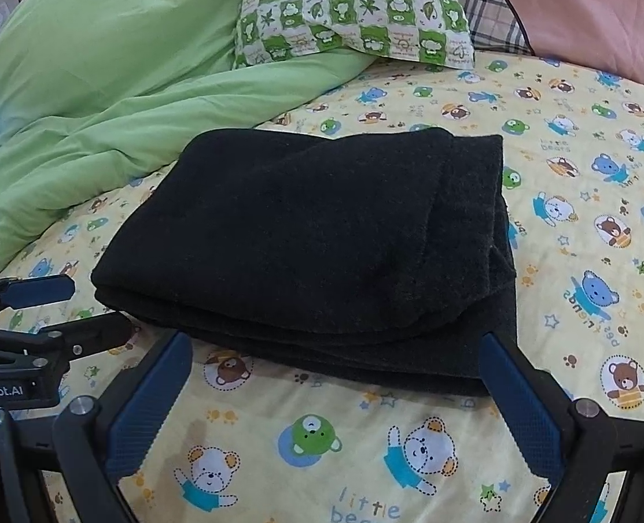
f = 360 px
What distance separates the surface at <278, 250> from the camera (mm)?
Approximately 163 mm
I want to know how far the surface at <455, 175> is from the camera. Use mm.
Approximately 158 mm
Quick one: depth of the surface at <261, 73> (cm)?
Approximately 39.1 cm
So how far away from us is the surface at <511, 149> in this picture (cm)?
Approximately 25.5 cm
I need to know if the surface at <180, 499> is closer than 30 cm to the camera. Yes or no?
Yes
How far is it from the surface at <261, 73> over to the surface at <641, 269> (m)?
Approximately 0.435 m
